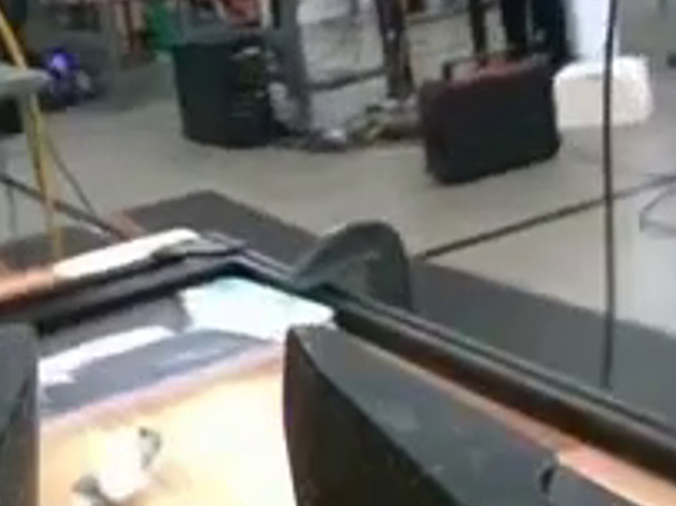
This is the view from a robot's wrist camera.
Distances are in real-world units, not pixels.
dist pixel x=201, y=324 to pixel x=631, y=244: 283 cm.
pixel x=591, y=84 z distance from camera: 464 cm.
depth difference (pixel x=564, y=64 farther than pixel x=201, y=324): 417 cm.
pixel x=361, y=231 distance from lens: 79 cm.
pixel x=377, y=28 z-depth: 529 cm.
sensor-to-pixel x=627, y=154 distance: 433 cm.
pixel x=631, y=244 depth: 343 cm.
